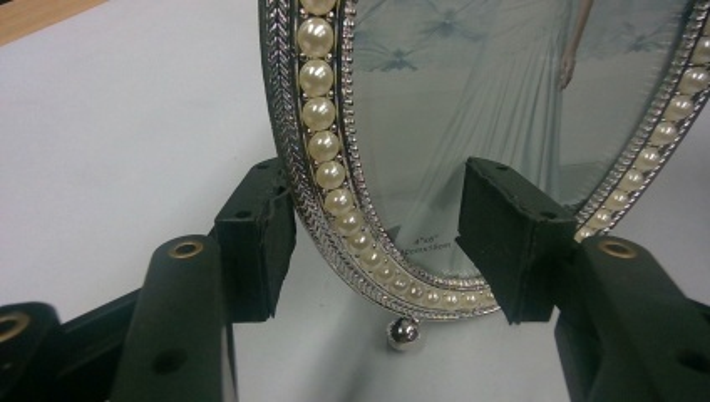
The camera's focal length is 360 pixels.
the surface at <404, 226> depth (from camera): 10.2 centimetres.
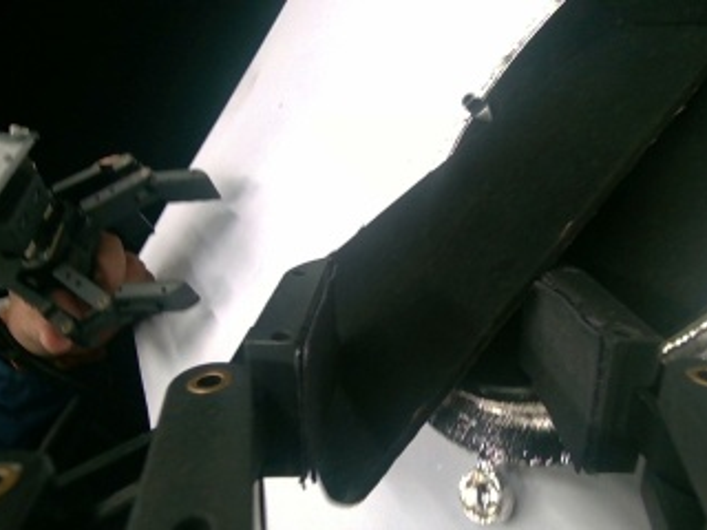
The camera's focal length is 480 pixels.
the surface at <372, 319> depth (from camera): 11.2 centimetres.
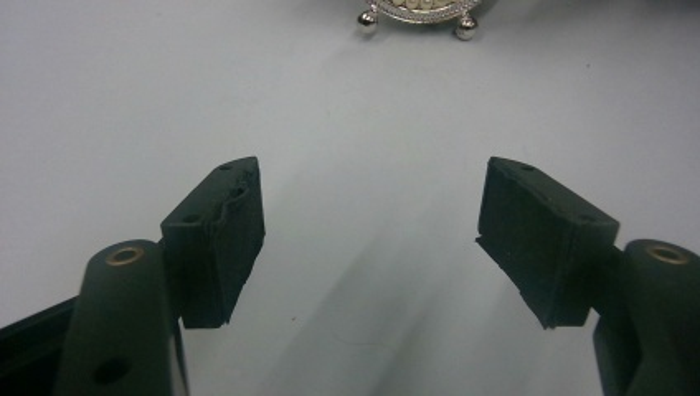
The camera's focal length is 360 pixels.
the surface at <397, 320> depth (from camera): 12.4 centimetres.
